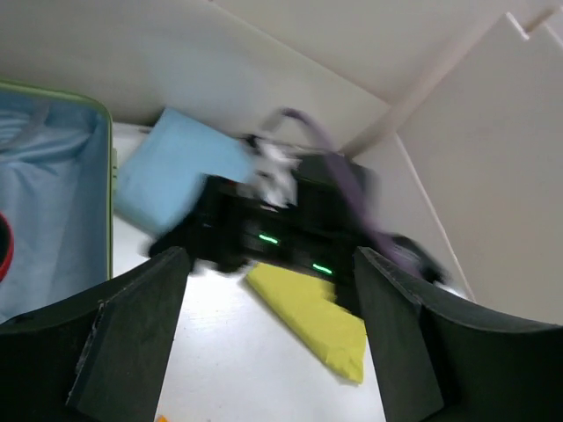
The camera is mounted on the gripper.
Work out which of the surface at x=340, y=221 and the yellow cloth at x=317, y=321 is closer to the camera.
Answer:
surface at x=340, y=221
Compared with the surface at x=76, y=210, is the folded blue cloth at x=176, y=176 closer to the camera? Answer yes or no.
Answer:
No.
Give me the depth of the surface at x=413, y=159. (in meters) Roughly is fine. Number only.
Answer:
0.92
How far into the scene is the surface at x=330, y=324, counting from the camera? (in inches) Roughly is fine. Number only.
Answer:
28
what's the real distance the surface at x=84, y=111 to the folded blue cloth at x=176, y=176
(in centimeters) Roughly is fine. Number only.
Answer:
19
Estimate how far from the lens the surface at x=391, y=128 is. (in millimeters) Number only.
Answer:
973
